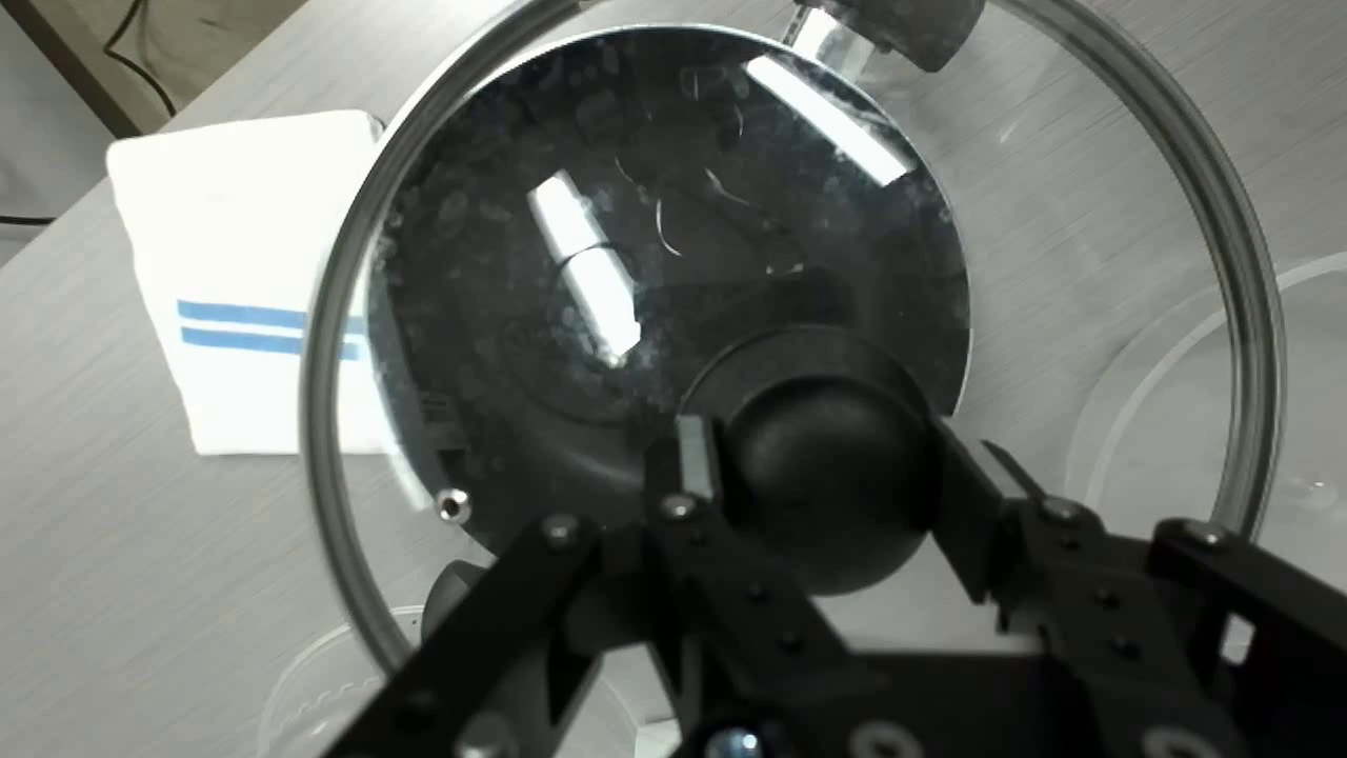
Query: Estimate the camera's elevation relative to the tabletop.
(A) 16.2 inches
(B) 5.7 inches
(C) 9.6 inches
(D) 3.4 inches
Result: A
